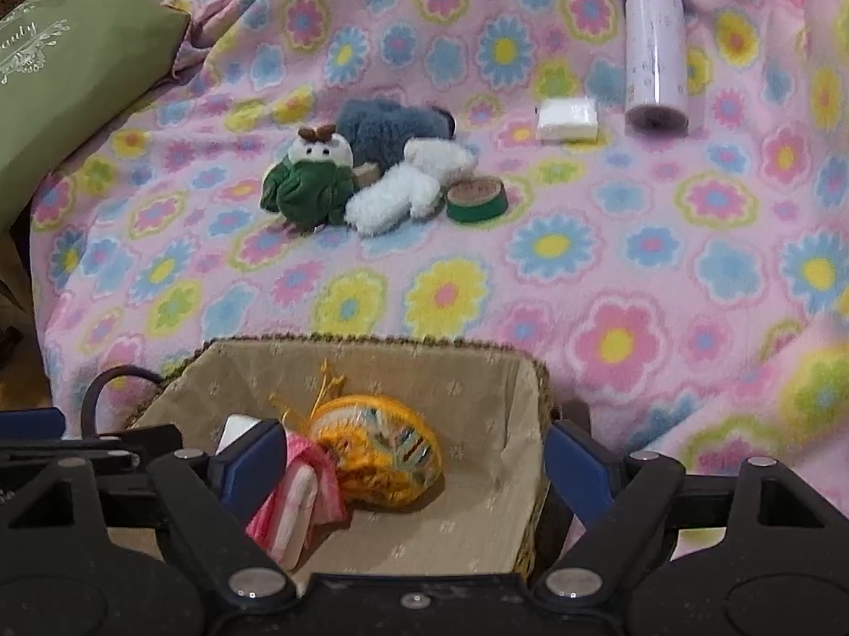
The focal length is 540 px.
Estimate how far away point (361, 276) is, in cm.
37.3
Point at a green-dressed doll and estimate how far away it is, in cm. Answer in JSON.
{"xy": [311, 181], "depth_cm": 42.5}
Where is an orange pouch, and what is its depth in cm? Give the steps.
Location: (382, 454)
Edge pixels: (304, 423), (441, 483)
Size in pixels = √((441 - 304)² + (483 - 423)²) = 150 px
Physical size ≈ 8.8 cm
Depth = focal length × physical size / size in pixels = 540 × 8.8 / 150 = 31.7 cm
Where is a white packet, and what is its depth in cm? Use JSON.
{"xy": [565, 119], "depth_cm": 48.2}
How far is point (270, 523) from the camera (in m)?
0.264
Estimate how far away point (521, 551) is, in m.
0.191
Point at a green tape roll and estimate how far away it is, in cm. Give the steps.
Location: (479, 200)
Edge pixels: (445, 207), (506, 193)
Size in pixels = √((506 - 445)² + (207 - 193)²) = 63 px
Physical size ≈ 4.8 cm
Depth = focal length × physical size / size in pixels = 540 × 4.8 / 63 = 41.1 cm
